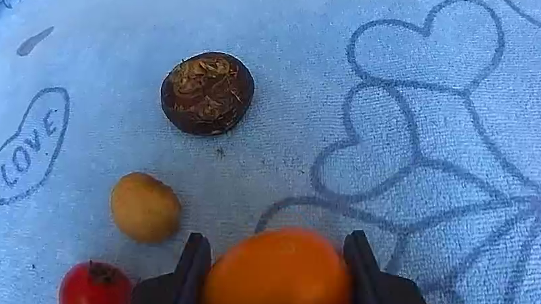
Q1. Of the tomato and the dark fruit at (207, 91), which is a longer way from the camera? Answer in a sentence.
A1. Ranking the tomato and the dark fruit at (207, 91) by depth, the farther comes out as the dark fruit.

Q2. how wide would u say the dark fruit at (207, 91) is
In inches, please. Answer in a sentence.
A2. The span of the dark fruit at (207, 91) from edge to edge is 1.6 inches.

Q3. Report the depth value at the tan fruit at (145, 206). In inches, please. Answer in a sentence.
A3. From where the picture was taken, the tan fruit at (145, 206) is about 5.6 inches away.

